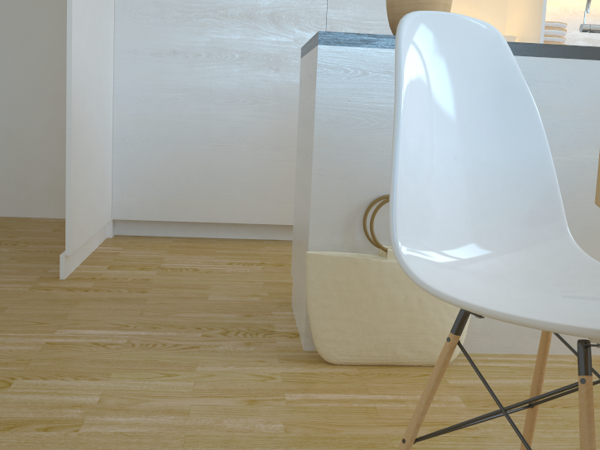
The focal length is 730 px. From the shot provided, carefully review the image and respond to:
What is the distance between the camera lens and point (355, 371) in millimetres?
2071

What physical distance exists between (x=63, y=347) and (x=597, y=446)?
1.46m

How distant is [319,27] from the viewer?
12.6 ft

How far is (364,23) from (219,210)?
1262 mm

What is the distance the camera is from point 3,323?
7.78ft

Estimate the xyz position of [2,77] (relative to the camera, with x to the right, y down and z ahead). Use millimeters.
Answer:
(-1760, -876, 4324)

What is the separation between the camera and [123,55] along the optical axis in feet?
12.4

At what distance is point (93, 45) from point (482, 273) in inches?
100

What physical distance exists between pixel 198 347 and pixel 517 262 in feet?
3.99

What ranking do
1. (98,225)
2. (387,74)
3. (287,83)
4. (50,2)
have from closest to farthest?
1. (387,74)
2. (98,225)
3. (287,83)
4. (50,2)

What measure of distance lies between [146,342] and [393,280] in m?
0.77

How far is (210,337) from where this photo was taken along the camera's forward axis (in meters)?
2.31

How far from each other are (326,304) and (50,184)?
289 centimetres

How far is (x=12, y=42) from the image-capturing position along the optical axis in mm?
4296

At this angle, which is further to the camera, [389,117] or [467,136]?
[389,117]

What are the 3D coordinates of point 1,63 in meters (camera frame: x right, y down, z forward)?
(-1.77, -0.96, 4.31)

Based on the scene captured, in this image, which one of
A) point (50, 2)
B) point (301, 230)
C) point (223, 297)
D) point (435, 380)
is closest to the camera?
point (435, 380)

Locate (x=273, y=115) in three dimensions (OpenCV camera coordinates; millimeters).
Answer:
(-141, -586, 3892)

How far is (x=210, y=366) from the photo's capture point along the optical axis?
6.75ft

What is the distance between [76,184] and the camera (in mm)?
3019

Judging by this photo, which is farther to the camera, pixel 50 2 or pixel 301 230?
pixel 50 2

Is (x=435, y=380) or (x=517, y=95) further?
(x=517, y=95)

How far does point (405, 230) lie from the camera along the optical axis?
1.12 meters
